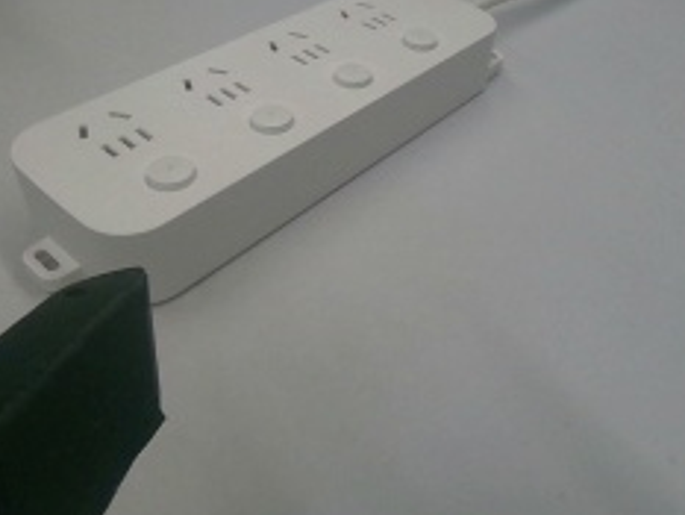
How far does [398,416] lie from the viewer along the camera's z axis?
0.180 metres

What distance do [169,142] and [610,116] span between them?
0.201 meters

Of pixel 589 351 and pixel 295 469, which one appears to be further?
pixel 589 351

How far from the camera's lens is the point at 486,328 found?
204 mm

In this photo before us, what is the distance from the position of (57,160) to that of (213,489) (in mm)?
111

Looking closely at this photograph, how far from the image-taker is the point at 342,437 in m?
0.175

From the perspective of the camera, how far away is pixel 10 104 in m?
0.270

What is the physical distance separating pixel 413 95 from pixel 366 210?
0.171 feet

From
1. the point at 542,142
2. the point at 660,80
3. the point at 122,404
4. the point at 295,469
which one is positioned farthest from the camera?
the point at 660,80

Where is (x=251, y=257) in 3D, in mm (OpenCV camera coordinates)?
(-31, 0, 218)

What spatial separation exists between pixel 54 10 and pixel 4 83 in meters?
0.069

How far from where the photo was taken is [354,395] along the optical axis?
184 millimetres

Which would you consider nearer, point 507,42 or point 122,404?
point 122,404

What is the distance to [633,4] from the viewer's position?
375 millimetres

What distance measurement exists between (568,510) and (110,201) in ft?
0.500

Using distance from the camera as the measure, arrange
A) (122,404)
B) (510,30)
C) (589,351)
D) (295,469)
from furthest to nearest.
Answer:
1. (510,30)
2. (589,351)
3. (295,469)
4. (122,404)

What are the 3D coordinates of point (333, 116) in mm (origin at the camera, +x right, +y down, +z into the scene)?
(-3, -49, 224)

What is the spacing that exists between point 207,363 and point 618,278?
14.3 cm

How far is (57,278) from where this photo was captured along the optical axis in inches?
7.77

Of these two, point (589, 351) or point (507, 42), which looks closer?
point (589, 351)

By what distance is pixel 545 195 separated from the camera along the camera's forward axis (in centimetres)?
25.1

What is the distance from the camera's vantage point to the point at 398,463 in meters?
0.170

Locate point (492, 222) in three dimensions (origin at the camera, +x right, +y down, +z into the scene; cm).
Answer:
(5.6, -1.3, 23.8)
